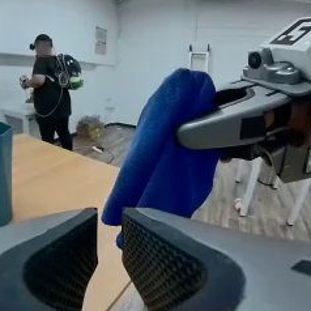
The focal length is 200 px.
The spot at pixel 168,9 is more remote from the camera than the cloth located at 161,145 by 134.5 inches.
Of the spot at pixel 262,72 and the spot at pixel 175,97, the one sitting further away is the spot at pixel 262,72.
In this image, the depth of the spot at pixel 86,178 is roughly 34.0 inches.
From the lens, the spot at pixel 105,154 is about 122.9 inches away.
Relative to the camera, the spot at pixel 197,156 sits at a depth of 7.9 inches.
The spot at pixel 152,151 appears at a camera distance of 7.2 inches.
